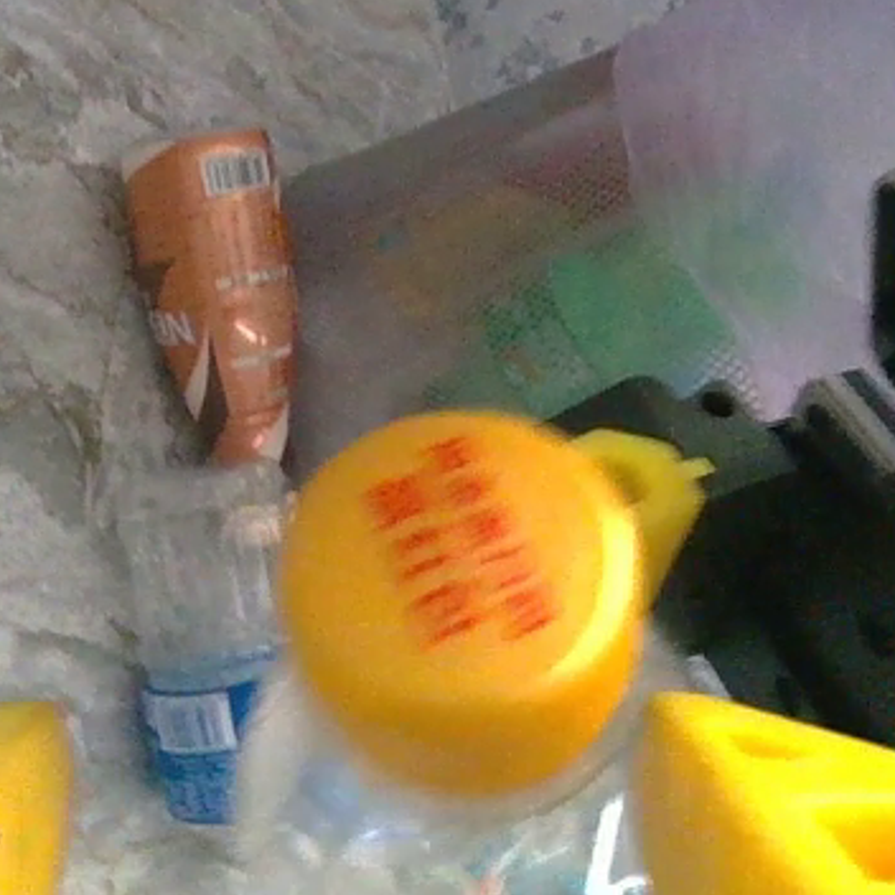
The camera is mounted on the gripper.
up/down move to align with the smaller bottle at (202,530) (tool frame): 12 centimeters down
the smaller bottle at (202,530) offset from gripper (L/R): 5 centimeters left
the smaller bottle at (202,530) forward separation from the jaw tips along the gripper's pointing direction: 22 centimeters
